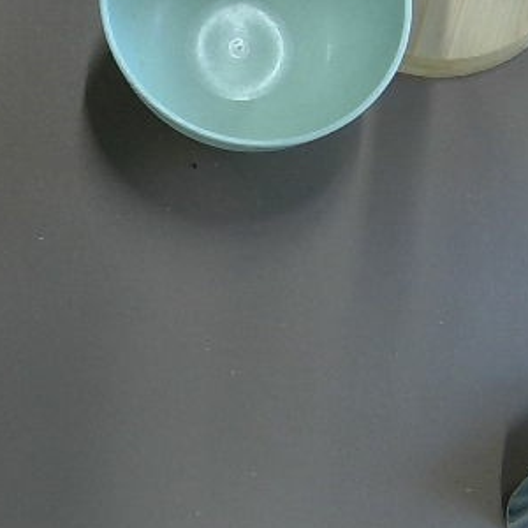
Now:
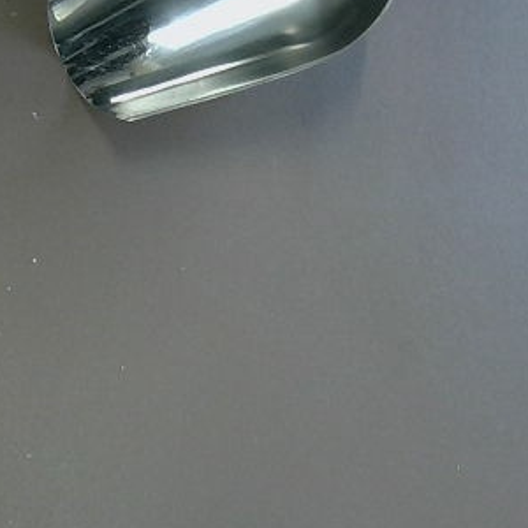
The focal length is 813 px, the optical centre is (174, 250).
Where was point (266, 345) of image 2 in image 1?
out of view
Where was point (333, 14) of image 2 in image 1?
out of view
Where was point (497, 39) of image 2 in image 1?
out of view
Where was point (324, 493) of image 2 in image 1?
out of view
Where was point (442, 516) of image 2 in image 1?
out of view
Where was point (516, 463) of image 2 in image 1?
out of view
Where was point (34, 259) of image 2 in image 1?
out of view
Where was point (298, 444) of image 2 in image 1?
out of view
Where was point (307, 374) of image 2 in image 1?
out of view
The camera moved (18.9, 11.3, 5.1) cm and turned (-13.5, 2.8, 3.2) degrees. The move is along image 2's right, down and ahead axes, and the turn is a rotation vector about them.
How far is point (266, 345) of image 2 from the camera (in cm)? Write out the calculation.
Match in image 1: out of view, so can't triangulate
Estimated depth ≈ 37.0 cm
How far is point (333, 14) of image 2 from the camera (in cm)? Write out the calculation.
Match in image 1: out of view, so can't triangulate
Estimated depth ≈ 33.2 cm
